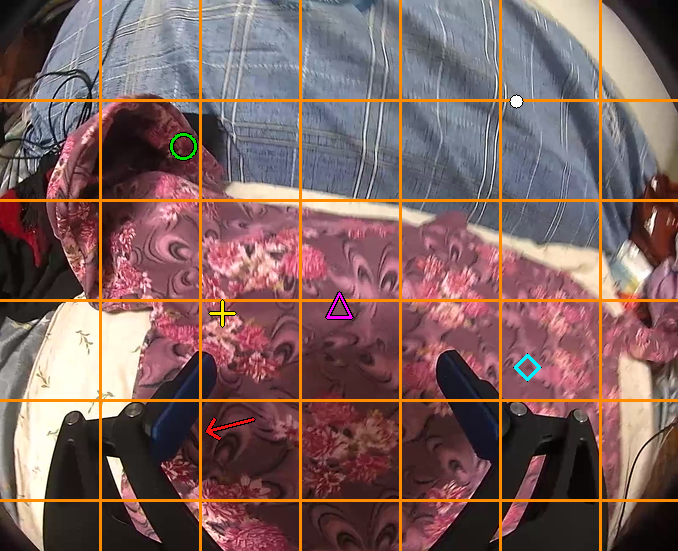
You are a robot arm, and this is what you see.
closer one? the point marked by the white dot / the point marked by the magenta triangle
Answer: The point marked by the magenta triangle
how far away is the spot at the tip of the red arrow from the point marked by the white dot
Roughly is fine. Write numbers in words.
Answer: Forty-three centimetres
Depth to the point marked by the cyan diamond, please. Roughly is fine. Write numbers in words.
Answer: Sixteen centimetres
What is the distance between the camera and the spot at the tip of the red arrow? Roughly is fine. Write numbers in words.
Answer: Ten centimetres
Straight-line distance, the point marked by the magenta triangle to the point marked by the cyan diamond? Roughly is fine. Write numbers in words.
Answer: Seventeen centimetres
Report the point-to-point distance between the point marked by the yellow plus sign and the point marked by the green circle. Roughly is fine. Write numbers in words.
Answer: Fourteen centimetres
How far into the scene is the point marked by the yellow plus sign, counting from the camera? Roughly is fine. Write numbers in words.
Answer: Fifteen centimetres
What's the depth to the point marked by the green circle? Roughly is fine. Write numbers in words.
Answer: Seventeen centimetres
